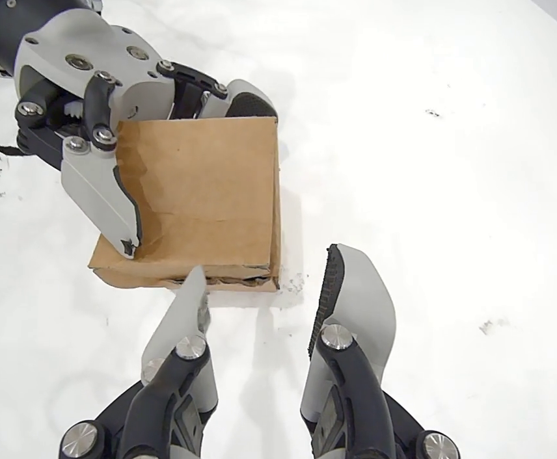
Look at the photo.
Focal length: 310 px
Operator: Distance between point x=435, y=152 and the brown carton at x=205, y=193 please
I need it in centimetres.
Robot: 18.2 centimetres
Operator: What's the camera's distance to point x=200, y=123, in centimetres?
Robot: 15.8 centimetres
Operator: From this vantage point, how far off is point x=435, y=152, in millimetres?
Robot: 241 millimetres
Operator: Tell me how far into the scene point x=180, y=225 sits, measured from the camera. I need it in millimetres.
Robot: 143 millimetres
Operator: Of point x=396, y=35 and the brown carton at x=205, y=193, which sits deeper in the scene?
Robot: point x=396, y=35
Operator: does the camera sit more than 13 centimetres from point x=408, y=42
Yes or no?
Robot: yes
